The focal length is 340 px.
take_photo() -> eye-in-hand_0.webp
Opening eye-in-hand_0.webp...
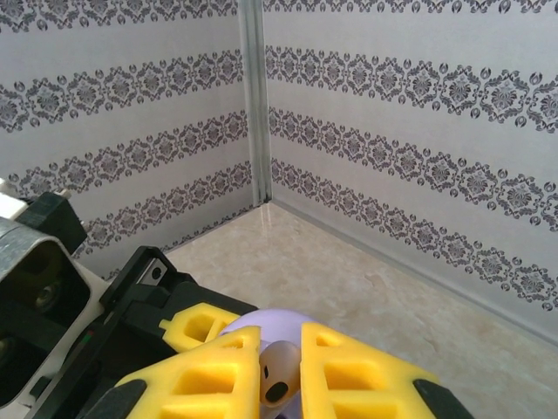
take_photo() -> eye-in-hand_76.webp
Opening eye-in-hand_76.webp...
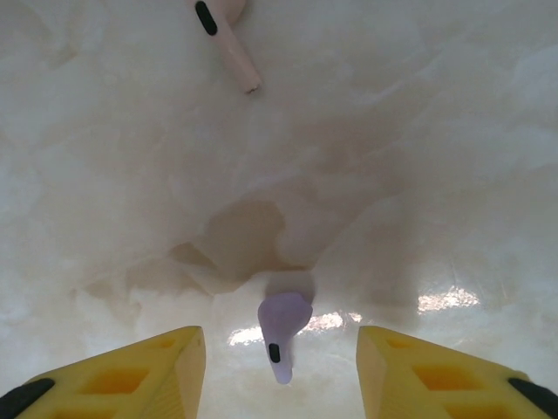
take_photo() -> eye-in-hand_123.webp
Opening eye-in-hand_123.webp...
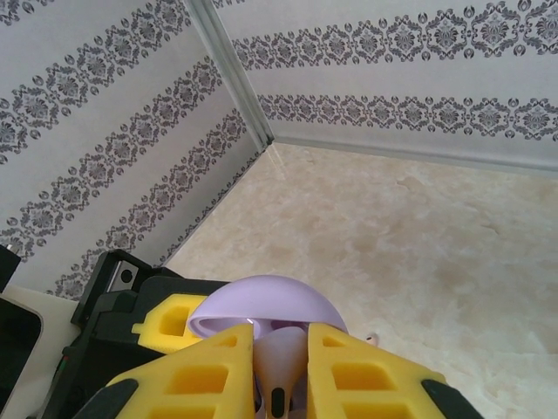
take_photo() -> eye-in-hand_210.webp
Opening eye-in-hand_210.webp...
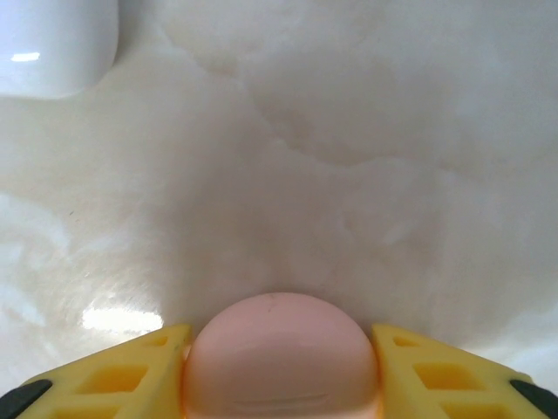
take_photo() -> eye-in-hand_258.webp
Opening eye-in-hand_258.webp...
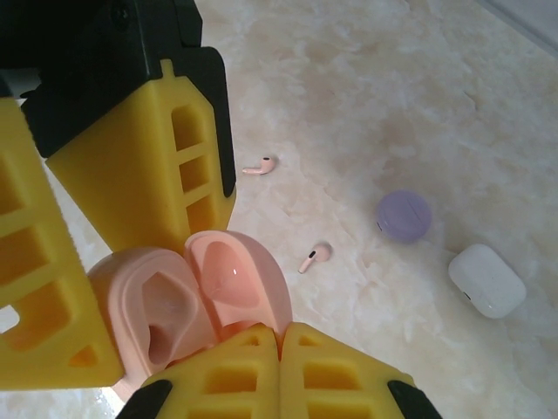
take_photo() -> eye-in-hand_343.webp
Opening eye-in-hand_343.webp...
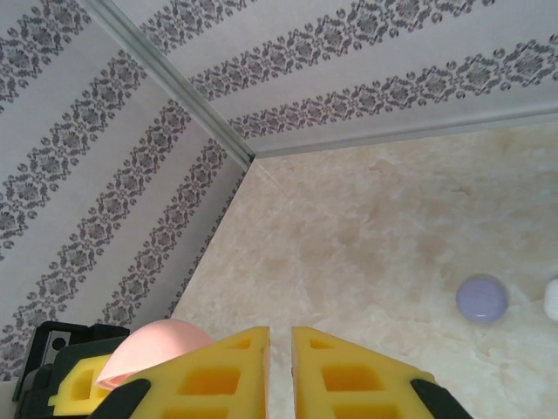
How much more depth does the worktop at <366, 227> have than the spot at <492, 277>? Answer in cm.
The worktop at <366, 227> sits 14.9 cm further back.
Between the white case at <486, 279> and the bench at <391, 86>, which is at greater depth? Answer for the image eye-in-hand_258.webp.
The bench.
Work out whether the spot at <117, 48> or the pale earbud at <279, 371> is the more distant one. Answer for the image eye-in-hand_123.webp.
That's the spot at <117, 48>.
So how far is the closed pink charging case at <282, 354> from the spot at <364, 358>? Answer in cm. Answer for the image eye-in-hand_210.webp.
Around 2.0 cm.
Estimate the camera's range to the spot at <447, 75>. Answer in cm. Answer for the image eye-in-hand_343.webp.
51.4 cm from the camera.
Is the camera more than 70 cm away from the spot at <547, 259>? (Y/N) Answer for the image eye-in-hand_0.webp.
N
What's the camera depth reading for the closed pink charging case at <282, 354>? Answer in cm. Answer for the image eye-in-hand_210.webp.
Roughly 7.6 cm.
